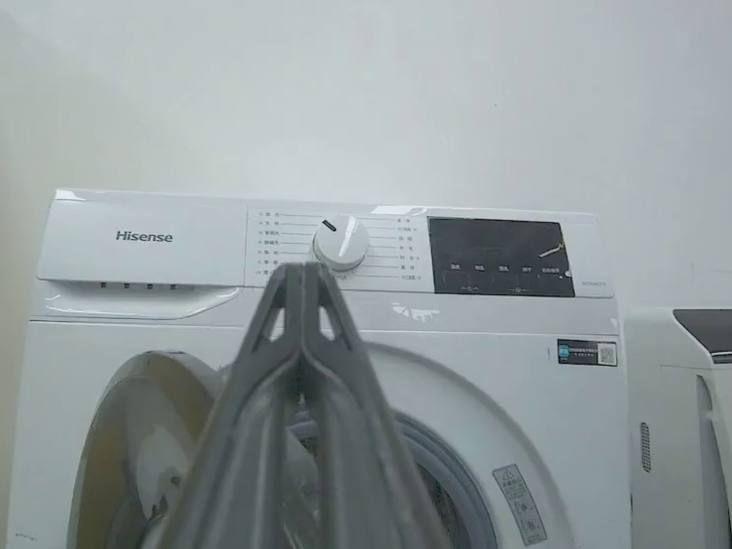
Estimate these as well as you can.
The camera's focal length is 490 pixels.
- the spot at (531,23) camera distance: 107.6 centimeters
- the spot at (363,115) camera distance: 101.1 centimeters
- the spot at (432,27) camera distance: 104.4 centimeters
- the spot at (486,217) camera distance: 54.7 centimeters
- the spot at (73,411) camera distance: 42.7 centimeters
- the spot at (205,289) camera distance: 47.0 centimeters
